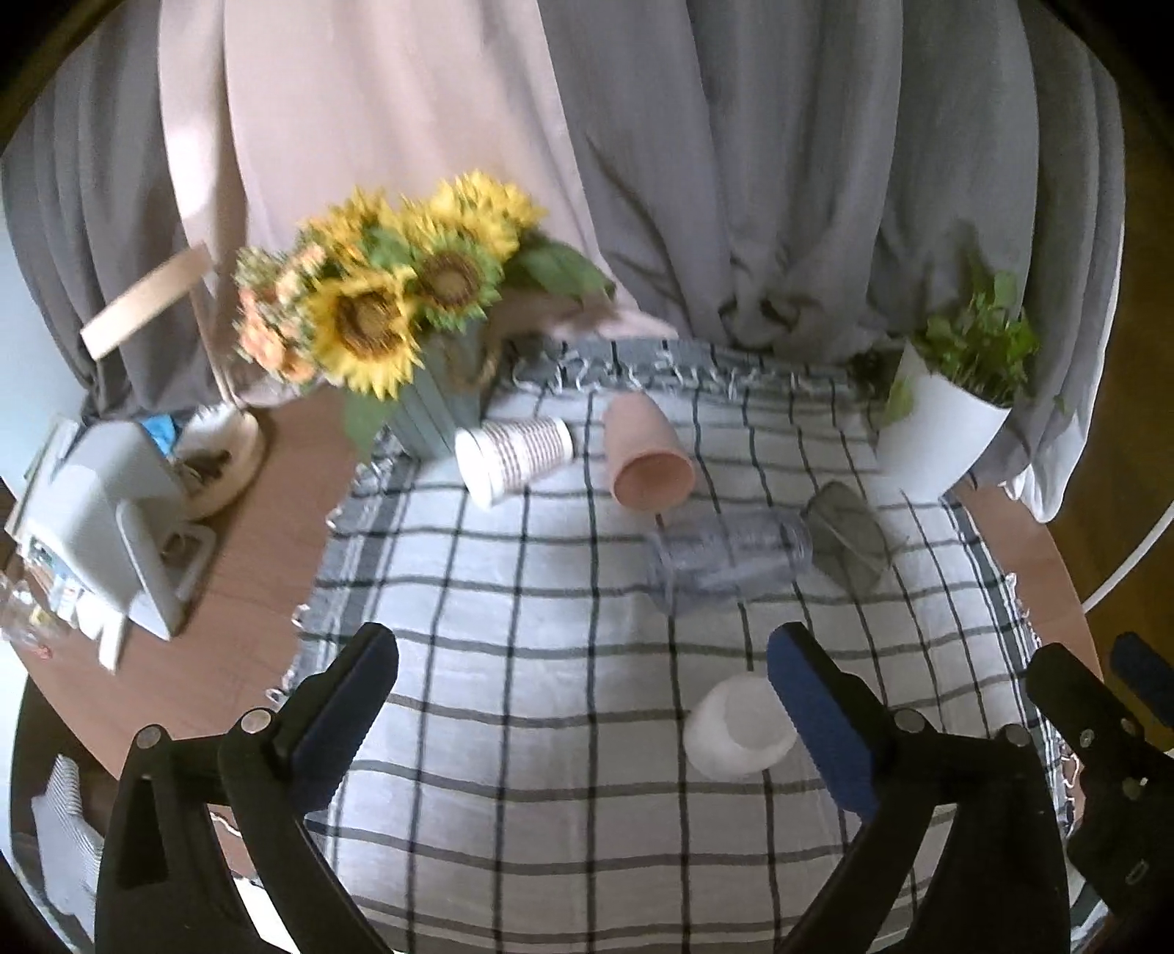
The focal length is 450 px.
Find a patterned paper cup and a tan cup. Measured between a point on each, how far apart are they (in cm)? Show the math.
Patterned paper cup: at (503, 455), depth ≈ 38.3 cm
Tan cup: at (650, 468), depth ≈ 41.6 cm
Offset in the image plane ≈ 13.1 cm
Depth offset = 41.6 − 38.3 = 3.3 cm
Straight-line distance = √(offset in the image plane² + depth offset²) = √(13.1² + 3.3²) = 13.5 cm
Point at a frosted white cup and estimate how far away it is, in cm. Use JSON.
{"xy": [739, 730], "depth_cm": 22.2}
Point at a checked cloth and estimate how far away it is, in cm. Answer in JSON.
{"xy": [519, 800], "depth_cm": 24.9}
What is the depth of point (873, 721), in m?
0.063
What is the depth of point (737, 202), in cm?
37.2
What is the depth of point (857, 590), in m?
0.347
